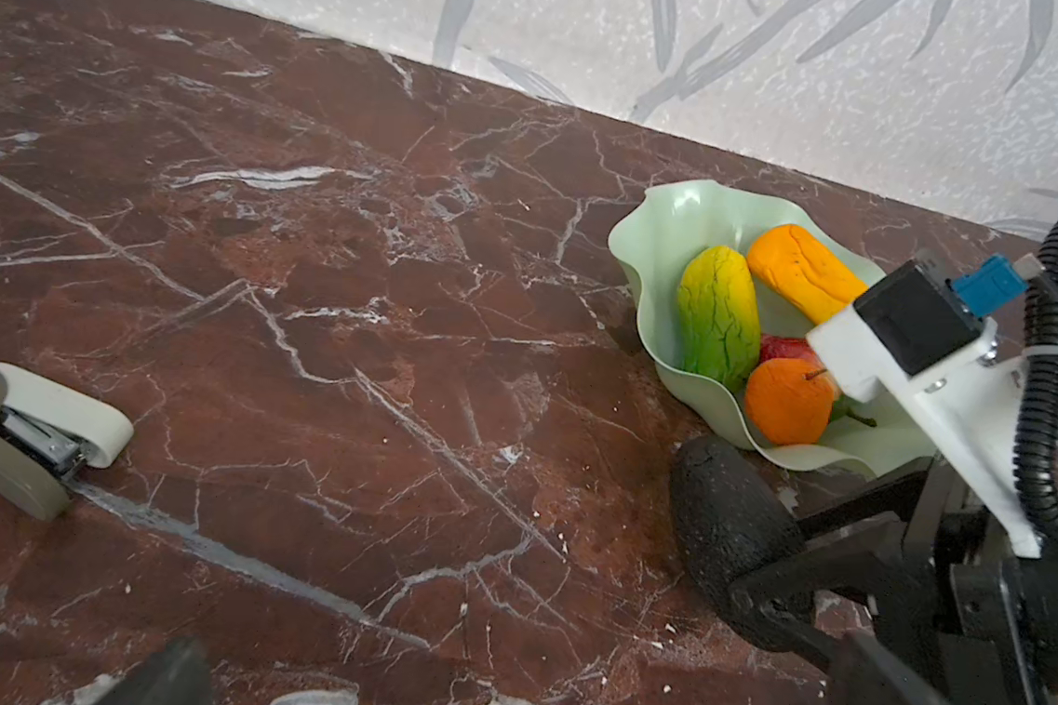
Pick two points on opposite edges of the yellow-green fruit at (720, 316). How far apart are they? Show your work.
Physical size ≈ 4.7 cm
Endpoints: (680, 320), (757, 314)
Apparent size = √((757 − 680)² + (320 − 314)²) = 77 px
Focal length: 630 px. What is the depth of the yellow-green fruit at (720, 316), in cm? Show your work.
Depth = focal length × physical size ÷ apparent size = 630 × 4.7 ÷ 77 = 38.5 cm
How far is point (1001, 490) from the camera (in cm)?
19.6
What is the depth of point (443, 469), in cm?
31.5
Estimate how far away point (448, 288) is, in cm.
39.5
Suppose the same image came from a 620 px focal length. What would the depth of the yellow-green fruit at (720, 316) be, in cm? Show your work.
Depth = focal length × physical size ÷ apparent size = 620 × 4.7 ÷ 77 = 37.8 cm
